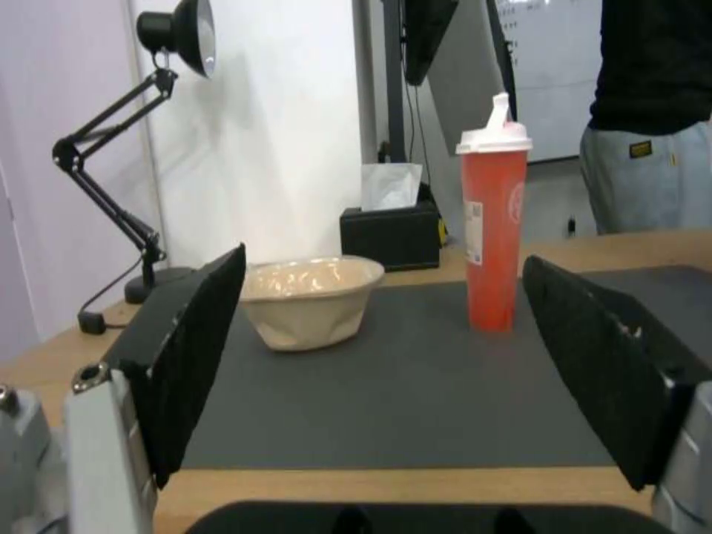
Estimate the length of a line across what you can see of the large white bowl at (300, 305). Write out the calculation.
True size: about 15.5 cm
Endpoints: (245, 312), (368, 297)
Size in the image = sqrt((368 - 245)^2 + (312 - 297)^2) = 124 px
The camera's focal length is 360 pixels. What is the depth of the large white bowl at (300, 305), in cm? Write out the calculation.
Distance from the camera = focal length * true size / size in the image = 360 * 15.5 / 124 = 45.0 cm
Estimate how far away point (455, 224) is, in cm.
286.7
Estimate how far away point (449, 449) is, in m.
0.294
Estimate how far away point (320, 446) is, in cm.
31.5
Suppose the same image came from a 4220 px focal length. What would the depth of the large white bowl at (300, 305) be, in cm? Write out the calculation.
Distance from the camera = focal length * true size / size in the image = 4220 * 15.5 / 124 = 527.5 cm
